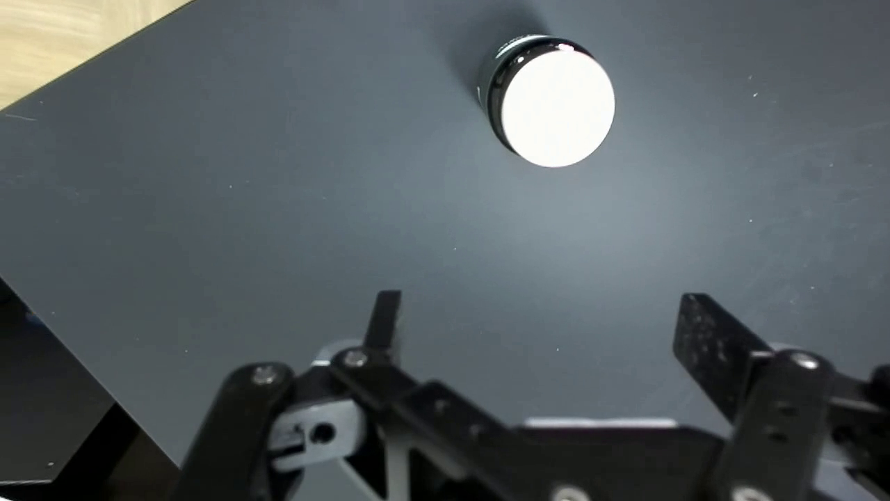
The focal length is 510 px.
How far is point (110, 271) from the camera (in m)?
0.408
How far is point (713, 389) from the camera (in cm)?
13.9
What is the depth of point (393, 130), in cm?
36.6
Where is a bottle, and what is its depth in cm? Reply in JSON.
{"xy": [556, 107], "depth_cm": 24.8}
